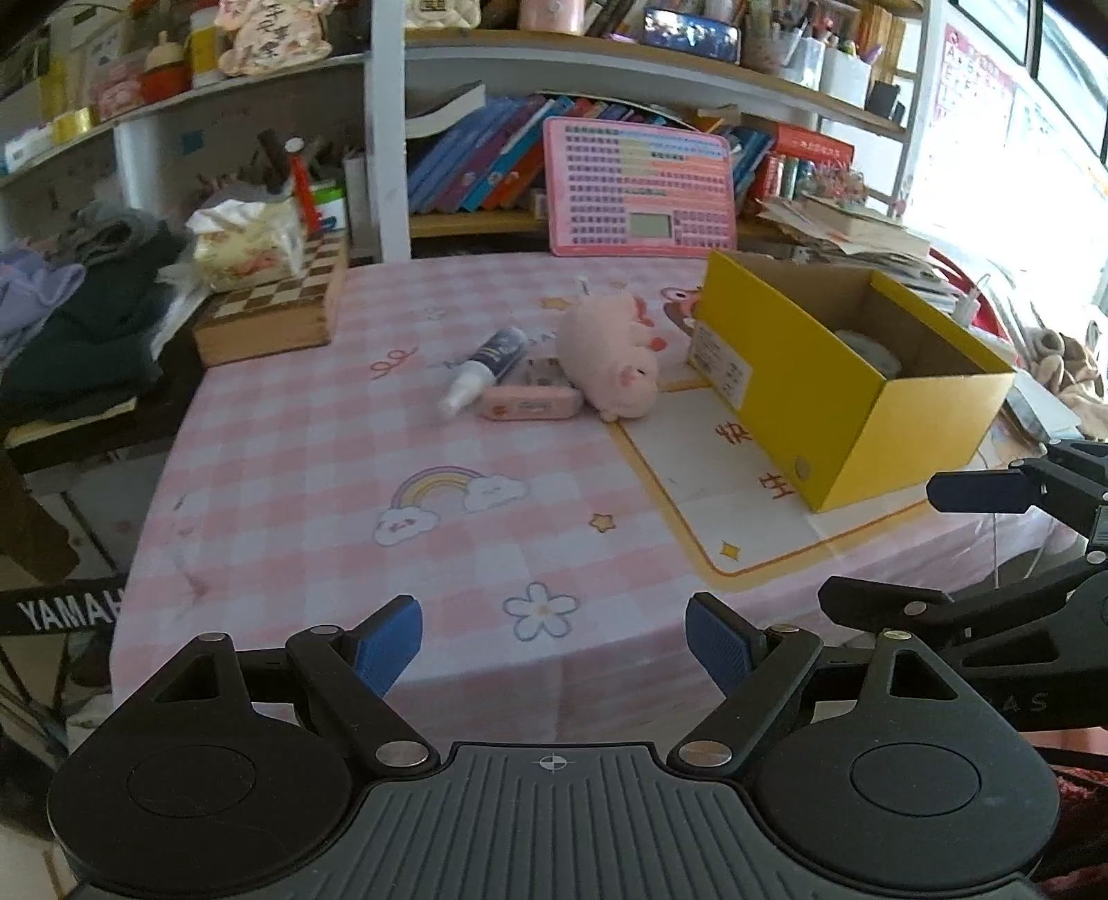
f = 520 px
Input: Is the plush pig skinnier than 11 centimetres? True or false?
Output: true
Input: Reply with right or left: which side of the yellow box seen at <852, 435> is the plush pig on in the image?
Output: left
